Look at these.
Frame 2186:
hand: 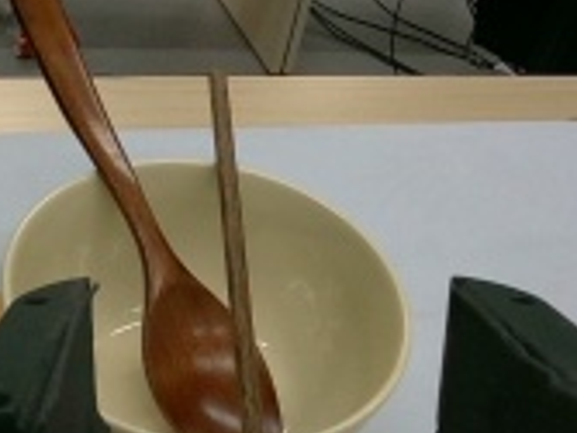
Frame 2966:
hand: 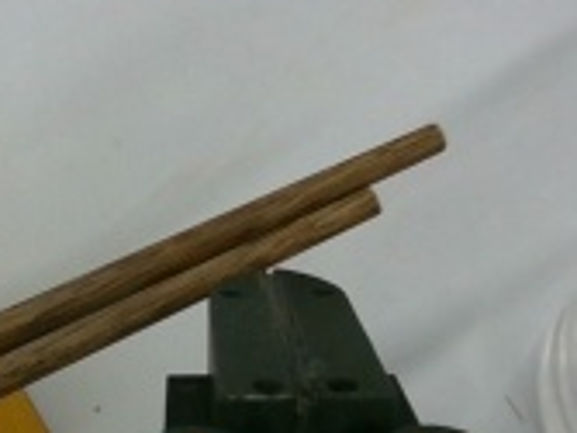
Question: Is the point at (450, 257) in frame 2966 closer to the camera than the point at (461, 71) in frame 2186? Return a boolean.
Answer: true

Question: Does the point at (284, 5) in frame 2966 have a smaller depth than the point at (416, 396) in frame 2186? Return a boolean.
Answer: true

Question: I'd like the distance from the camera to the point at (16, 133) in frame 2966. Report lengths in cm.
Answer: 20.0

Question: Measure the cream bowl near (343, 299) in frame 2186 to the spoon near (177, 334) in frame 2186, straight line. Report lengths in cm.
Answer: 6.0

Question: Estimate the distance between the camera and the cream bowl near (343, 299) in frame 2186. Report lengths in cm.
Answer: 25.8

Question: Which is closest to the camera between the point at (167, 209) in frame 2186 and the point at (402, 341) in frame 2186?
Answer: point at (402, 341) in frame 2186

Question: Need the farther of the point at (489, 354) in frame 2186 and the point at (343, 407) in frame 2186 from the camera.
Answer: point at (343, 407) in frame 2186

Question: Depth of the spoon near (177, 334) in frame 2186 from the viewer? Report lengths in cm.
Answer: 23.3

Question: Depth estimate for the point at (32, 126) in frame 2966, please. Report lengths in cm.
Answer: 20.1

